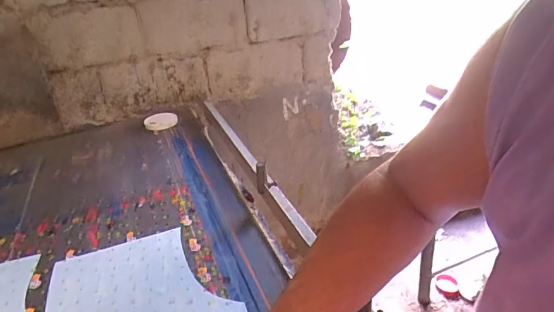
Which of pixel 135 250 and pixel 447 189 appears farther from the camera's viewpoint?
pixel 135 250

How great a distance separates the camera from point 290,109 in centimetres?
169.1

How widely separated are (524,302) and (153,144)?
0.92 meters

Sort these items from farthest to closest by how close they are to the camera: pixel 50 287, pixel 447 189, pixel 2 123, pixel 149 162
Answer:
pixel 2 123 → pixel 149 162 → pixel 50 287 → pixel 447 189

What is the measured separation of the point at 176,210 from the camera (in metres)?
0.78

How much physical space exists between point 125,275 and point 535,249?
57.0cm

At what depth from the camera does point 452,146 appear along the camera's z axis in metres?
0.39

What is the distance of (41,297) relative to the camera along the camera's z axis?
61.0cm

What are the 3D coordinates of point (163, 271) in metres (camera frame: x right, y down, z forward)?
(-0.179, 0.182, 0.630)

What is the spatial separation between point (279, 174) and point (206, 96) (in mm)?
477

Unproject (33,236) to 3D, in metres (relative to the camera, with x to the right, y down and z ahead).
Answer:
(-0.450, 0.149, 0.740)

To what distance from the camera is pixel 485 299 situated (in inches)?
12.85

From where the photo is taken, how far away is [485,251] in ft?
5.33

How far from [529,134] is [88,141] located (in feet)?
3.79

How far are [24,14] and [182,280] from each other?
1251 mm

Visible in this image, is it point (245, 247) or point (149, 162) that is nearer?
point (245, 247)

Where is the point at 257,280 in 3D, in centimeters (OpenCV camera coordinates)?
(-2.9, 18.5, 59.4)

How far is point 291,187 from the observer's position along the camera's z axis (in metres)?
1.85

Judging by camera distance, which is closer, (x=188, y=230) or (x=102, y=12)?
(x=188, y=230)

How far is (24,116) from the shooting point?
1410 millimetres

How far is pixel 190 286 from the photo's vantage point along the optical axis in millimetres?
596

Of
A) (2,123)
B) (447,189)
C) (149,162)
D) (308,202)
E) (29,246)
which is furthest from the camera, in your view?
(308,202)

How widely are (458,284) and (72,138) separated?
4.928 ft
